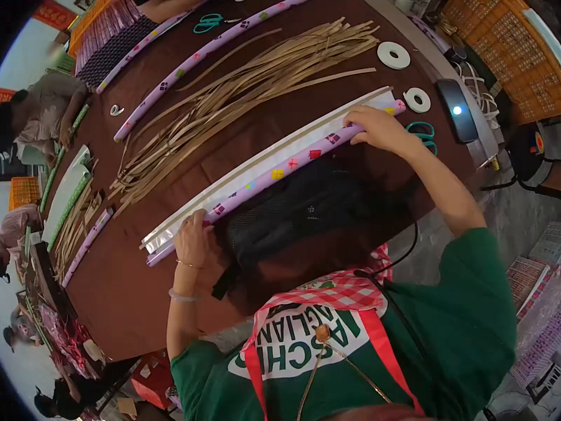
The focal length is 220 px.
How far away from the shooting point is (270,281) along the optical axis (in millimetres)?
434

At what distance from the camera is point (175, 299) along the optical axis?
1.153 feet

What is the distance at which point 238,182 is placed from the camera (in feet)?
1.454

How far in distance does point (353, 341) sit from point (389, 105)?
0.424m

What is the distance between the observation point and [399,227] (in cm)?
40.6

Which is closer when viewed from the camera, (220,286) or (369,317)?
(369,317)

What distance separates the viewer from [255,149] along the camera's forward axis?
432mm

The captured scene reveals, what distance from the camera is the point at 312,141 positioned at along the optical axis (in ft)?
1.326

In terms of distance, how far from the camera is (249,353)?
0.732 feet

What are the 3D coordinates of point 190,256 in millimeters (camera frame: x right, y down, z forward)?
(-172, 85, 376)

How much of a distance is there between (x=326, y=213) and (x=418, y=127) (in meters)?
0.284

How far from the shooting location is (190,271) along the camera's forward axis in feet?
1.244

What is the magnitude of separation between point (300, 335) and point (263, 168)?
0.316 meters

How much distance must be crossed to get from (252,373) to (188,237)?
26.8 cm

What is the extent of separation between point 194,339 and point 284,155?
0.413 metres

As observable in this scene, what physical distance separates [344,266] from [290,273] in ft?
0.375

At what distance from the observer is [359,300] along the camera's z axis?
0.234 metres

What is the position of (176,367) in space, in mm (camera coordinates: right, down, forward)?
(-198, 285, 283)

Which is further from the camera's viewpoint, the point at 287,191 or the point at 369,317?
the point at 287,191

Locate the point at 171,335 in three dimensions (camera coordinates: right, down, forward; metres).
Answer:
(-0.214, 0.237, 0.322)
